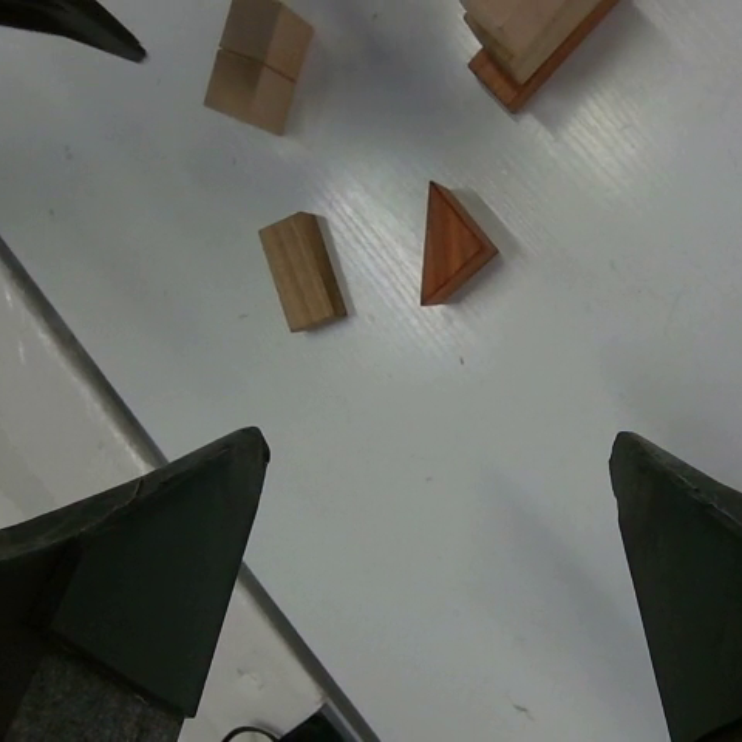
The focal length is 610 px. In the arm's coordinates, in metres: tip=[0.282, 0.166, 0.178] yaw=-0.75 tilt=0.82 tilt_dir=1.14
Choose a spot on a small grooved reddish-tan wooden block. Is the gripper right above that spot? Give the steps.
Small grooved reddish-tan wooden block: at (296, 251)
Where the gripper would land: (555, 371)
Offset right in the image ≈ -0.139 m
Offset up in the image ≈ 0.062 m
Image right, in the arm's axes = (cos(yaw), sin(yaw)) = (cos(-0.75), sin(-0.75)) = (0.732, -0.682)
Image up, in the arm's axes = (-sin(yaw), cos(yaw)) = (0.682, 0.732)
Move = offset right × image right + offset up × image up = -0.139 × (0.732, -0.682) + 0.062 × (0.682, 0.732) = (-0.059, 0.140) m
Goal = tip + move = (0.282, 0.166) + (-0.059, 0.140) = (0.223, 0.306) m
Distance to move = √((-0.059)² + 0.140²) = 0.152 m
Lined up (within 0.02 m)? 0.152 ≥ 0.02, so no
